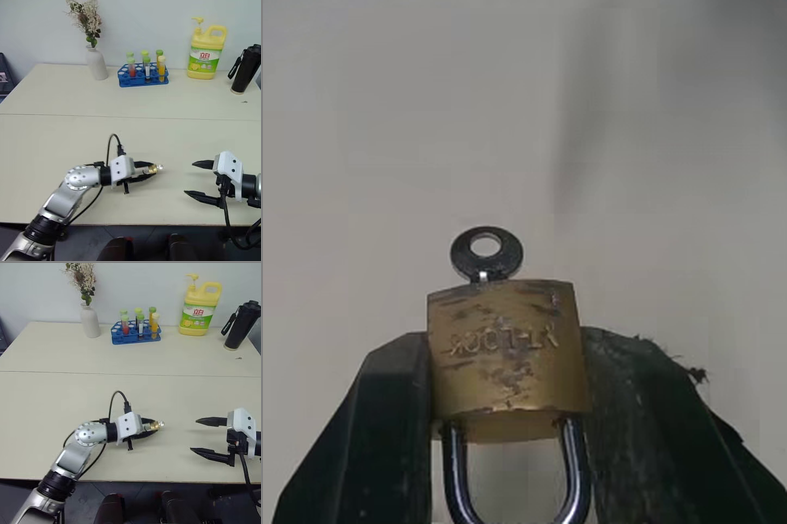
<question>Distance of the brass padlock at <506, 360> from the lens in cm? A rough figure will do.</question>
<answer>9 cm</answer>
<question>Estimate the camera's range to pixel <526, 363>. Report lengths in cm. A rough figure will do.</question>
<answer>9 cm</answer>
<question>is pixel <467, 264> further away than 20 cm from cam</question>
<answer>nope</answer>
